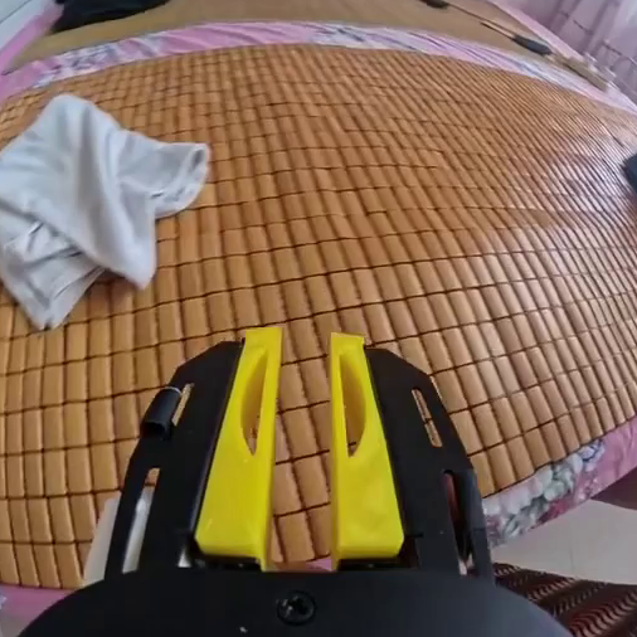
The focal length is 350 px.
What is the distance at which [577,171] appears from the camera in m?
0.644

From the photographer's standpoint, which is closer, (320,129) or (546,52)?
(320,129)

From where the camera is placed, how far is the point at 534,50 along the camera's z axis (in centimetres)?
115.8

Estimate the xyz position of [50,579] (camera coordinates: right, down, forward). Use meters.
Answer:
(-0.258, 0.250, 0.221)

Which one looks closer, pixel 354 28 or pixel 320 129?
pixel 320 129

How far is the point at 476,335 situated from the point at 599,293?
284mm

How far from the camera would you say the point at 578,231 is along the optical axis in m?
0.535

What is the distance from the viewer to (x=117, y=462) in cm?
29.2

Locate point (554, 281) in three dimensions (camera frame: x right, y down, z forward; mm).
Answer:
(355, -58, 462)

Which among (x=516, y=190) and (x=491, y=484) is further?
(x=516, y=190)

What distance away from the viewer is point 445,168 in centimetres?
55.0

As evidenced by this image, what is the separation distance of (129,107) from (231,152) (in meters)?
0.284

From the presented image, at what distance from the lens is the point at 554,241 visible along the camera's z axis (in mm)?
508

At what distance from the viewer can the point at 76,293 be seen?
361mm

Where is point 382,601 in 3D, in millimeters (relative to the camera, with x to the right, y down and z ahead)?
(11, 46, 46)

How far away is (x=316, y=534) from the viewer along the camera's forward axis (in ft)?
0.918

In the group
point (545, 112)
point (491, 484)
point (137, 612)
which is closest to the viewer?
point (137, 612)

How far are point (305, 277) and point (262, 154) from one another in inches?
9.39

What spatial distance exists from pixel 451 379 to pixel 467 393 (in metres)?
0.024

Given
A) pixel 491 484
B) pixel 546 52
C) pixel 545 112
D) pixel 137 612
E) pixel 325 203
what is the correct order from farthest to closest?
pixel 546 52
pixel 545 112
pixel 325 203
pixel 491 484
pixel 137 612

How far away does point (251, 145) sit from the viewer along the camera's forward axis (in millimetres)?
519

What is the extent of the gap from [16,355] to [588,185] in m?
1.065

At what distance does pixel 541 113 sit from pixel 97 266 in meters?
1.084
